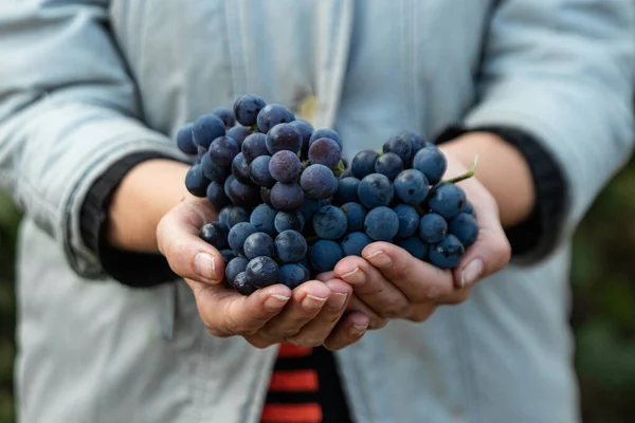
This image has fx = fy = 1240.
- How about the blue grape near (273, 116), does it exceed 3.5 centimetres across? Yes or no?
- no
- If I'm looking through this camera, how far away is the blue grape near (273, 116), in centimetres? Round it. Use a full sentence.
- Looking through the camera, the blue grape near (273, 116) is about 61 centimetres away.
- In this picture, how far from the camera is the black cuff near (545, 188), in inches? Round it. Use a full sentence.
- In this image, the depth of the black cuff near (545, 188) is roughly 30 inches.
